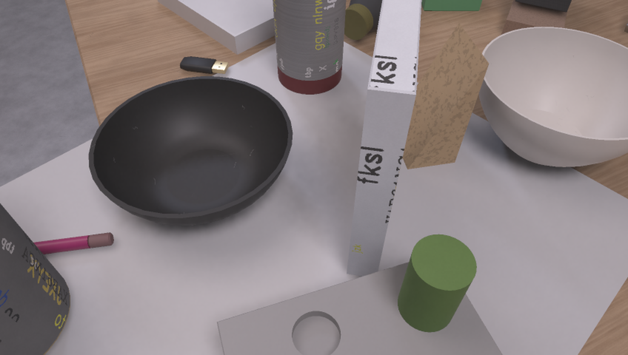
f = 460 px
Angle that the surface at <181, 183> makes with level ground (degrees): 0
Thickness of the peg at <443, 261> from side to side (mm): 27
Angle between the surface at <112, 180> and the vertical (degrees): 28
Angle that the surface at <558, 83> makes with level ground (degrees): 55
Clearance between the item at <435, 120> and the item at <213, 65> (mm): 156
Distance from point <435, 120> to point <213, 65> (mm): 209
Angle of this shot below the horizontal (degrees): 49
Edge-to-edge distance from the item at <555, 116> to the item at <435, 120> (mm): 14
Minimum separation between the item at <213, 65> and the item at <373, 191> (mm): 152
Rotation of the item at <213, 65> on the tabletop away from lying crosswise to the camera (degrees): 11
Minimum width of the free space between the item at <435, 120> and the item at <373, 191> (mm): 9
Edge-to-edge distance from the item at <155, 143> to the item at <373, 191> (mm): 47
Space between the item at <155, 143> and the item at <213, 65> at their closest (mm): 66
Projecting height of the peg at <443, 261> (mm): 43
